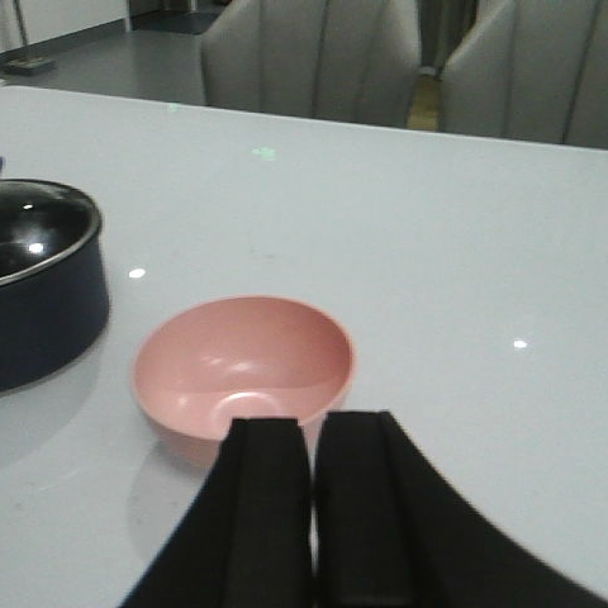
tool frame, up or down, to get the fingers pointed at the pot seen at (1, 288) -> Go down.
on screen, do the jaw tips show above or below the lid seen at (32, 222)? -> In the frame, the jaw tips are below the lid seen at (32, 222).
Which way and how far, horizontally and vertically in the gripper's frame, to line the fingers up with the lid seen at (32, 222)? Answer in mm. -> You'd move 195 mm to the left and 41 mm down.
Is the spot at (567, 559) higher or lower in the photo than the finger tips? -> The spot at (567, 559) is lower in the photo.
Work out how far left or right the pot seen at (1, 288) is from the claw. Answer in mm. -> About 186 mm to the left, I think.
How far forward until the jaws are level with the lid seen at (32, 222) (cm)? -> The lid seen at (32, 222) is 33.7 cm ahead.
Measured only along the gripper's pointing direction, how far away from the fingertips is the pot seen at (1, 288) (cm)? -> Still 26.2 cm.
